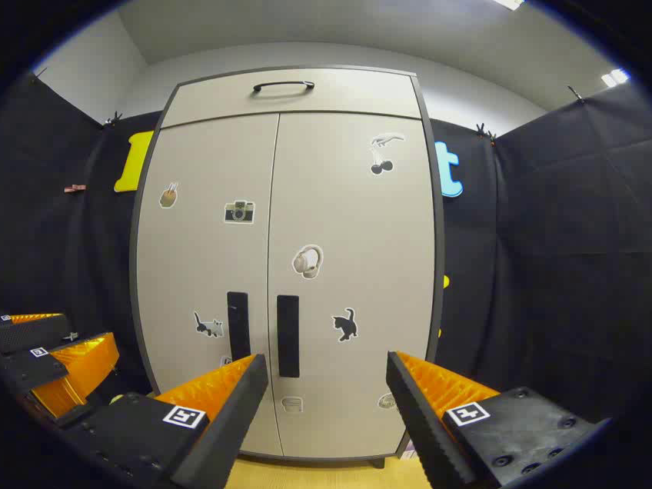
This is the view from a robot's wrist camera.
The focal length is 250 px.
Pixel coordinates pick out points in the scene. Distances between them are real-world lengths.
[request] Please determine how far apart pixel (x=443, y=81) and pixel (x=340, y=148) are. Answer in a sentence.
[reply] I get 1677mm.
[request] Tell me how far into the scene pixel (x=456, y=217) sits, measured from the camera. Tell me briefly.
[reply] Maybe 939mm.
[request] From the camera, how far is pixel (x=443, y=81)? Tell me briefly.
[reply] 1252mm from the camera.
[request] So how far is pixel (x=326, y=387) from pixel (x=335, y=216)? Answer in a sentence.
[reply] The distance is about 310mm.
[request] Depth estimate for pixel (x=335, y=216), please. Answer in a sentence.
[reply] I'd say 354mm.
